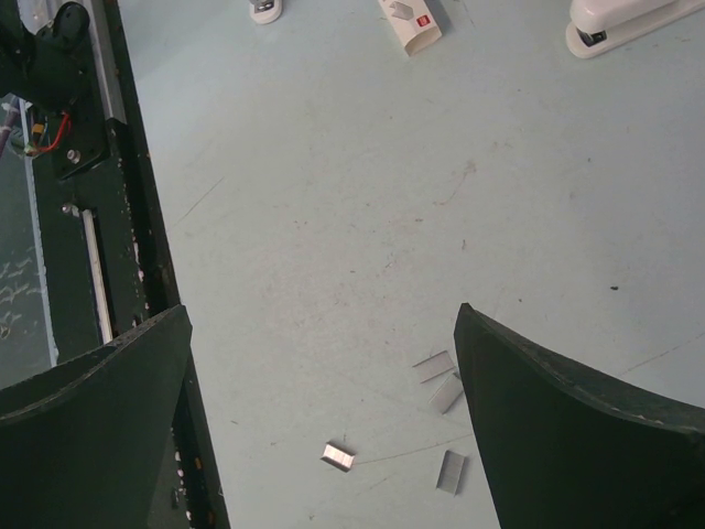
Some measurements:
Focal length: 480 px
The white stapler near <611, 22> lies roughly 27.9 centimetres from the fingertips.
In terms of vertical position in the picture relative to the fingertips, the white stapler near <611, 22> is further up.
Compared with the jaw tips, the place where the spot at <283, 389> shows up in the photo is lower.
